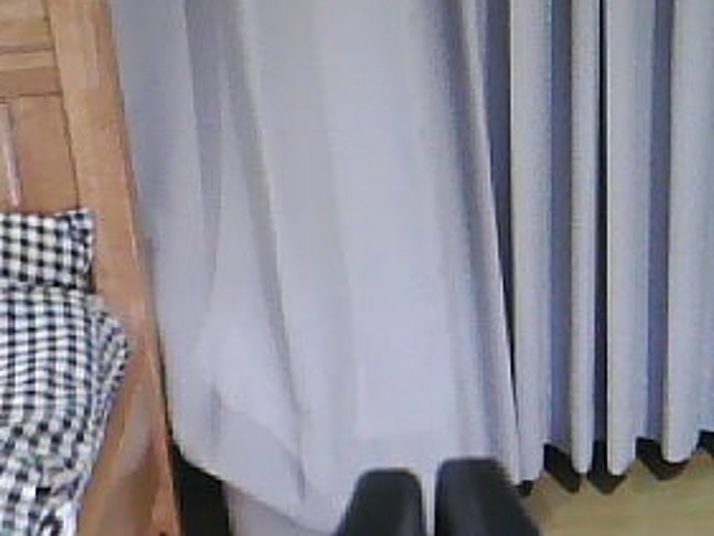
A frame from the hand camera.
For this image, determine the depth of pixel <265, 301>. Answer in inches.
66.4 in.
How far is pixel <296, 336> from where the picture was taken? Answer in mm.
1663 mm.
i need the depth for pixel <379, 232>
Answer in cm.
168.9 cm.
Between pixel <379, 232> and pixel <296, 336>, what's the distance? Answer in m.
0.179 m.
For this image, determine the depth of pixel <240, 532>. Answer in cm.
181.0 cm.
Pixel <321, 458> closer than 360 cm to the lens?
Yes.
